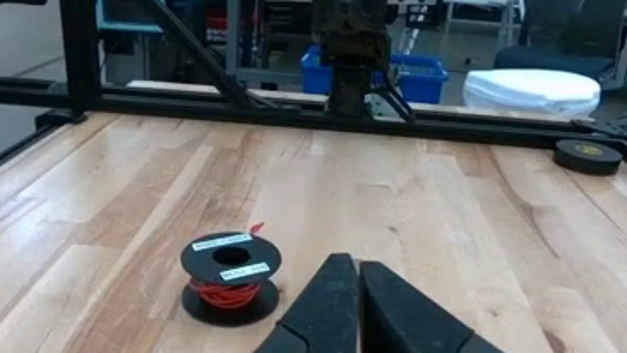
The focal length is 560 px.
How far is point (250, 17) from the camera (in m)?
2.765
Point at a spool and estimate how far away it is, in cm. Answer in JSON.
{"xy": [232, 259], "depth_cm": 38.3}
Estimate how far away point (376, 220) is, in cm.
51.3
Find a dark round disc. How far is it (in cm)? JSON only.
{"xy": [583, 156], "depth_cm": 66.3}
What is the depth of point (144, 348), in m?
0.333
